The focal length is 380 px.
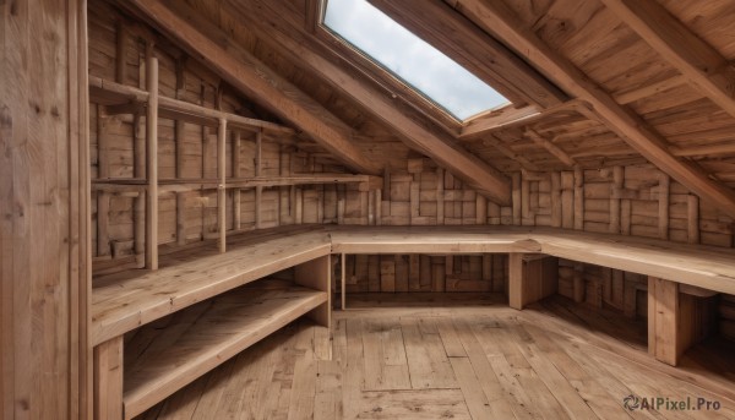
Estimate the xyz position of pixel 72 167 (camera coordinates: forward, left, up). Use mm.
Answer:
(1468, 1150, 167)

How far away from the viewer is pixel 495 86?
271cm

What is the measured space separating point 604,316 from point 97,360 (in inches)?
160

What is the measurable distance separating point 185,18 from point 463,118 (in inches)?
101

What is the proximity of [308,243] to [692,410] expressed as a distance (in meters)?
2.90

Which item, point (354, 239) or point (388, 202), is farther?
point (388, 202)

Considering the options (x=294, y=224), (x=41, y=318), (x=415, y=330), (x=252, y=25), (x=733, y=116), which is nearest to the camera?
(x=41, y=318)

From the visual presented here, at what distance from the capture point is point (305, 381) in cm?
253

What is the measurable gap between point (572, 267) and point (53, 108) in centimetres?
461

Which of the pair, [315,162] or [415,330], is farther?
[315,162]

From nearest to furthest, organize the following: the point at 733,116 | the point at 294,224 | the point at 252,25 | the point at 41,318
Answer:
the point at 41,318 → the point at 733,116 → the point at 252,25 → the point at 294,224

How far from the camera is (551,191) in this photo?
4.30m

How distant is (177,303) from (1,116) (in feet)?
3.68

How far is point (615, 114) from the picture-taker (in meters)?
2.49

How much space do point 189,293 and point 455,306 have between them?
2.83 metres

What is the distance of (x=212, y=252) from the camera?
3008 mm

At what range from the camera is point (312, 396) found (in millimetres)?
2357

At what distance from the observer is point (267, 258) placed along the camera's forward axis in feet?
9.39

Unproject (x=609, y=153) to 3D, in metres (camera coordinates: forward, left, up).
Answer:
(3.34, -2.15, 0.50)

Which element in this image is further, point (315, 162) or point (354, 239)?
point (315, 162)

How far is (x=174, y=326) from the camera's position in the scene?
2729mm

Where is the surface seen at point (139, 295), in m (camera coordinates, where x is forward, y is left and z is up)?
(2.00, 1.21, -0.46)

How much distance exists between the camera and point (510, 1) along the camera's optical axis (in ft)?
6.59
